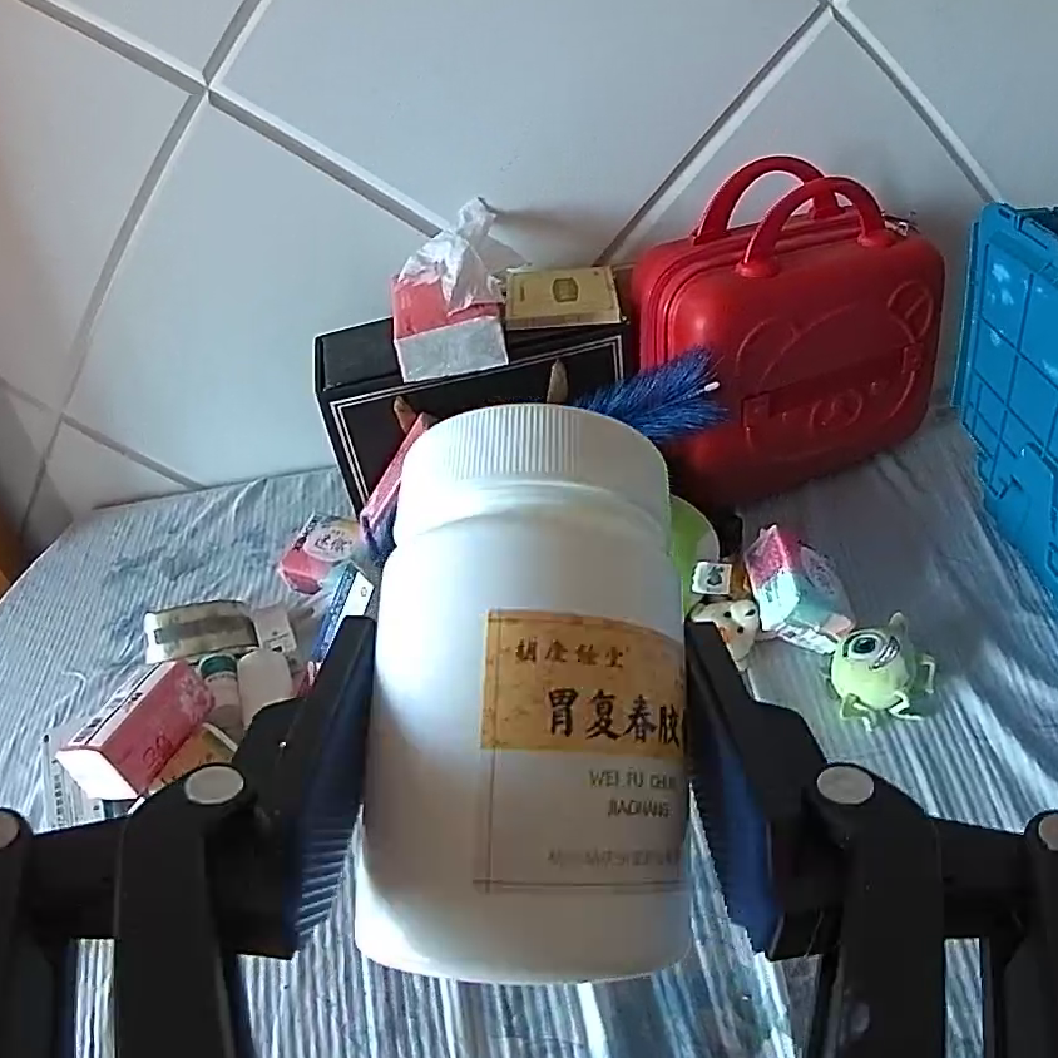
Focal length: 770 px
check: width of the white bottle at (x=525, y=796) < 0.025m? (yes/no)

no

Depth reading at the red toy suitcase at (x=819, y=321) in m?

0.602

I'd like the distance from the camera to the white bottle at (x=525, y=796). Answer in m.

0.083

